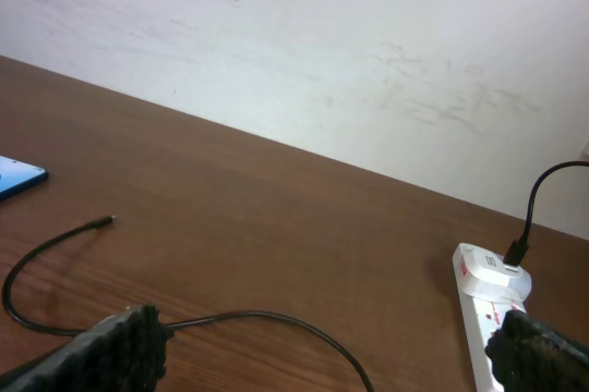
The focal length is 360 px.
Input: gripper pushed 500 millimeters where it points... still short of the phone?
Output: no
